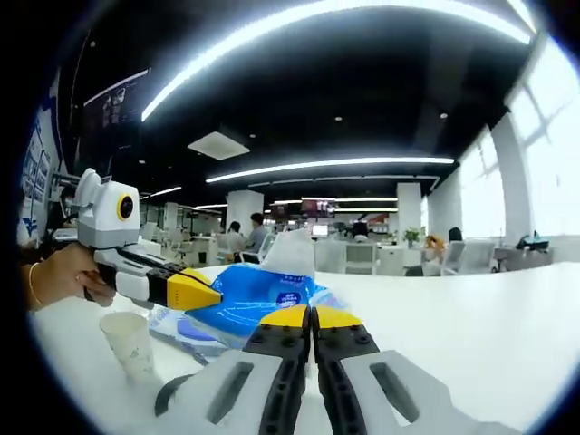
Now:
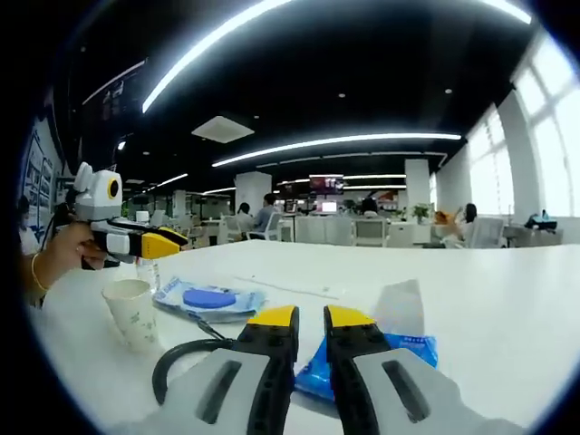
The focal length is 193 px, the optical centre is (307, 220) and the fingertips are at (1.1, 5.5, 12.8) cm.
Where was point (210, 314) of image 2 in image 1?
[205, 347]
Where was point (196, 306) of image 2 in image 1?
[190, 338]
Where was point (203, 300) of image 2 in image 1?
[197, 331]
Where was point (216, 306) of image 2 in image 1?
[210, 339]
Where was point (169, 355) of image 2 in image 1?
[168, 386]
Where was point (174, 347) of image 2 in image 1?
[172, 380]
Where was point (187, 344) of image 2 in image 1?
[184, 377]
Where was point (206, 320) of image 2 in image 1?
[200, 352]
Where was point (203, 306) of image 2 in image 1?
[197, 338]
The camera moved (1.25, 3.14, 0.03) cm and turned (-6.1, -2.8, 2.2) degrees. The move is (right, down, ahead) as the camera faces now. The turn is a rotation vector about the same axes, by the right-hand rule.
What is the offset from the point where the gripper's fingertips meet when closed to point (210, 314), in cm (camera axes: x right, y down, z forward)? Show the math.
Match in image 1: (205, 347)
Lens distortion: too large to triangulate
Depth by eye ≈ 24.5 cm
Right of the camera ≈ -15.1 cm
Down from the camera ≈ 14.5 cm
From the fingertips = (right, down, depth) − fingertips = (-15.1, 14.5, 24.5) − (1.1, 5.5, 12.8) = (-16.2, 9.0, 11.7) cm
Would closing now pinch that exact spot? no
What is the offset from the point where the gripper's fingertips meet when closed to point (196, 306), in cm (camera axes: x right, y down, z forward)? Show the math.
Match in image 1: (190, 338)
Lens distortion: too large to triangulate
Depth by eye ≈ 25.7 cm
Right of the camera ≈ -18.6 cm
Down from the camera ≈ 14.3 cm
From the fingertips = (right, down, depth) − fingertips = (-18.6, 14.3, 25.7) − (1.1, 5.5, 12.8) = (-19.7, 8.8, 12.9) cm
Would closing now pinch that exact spot? no
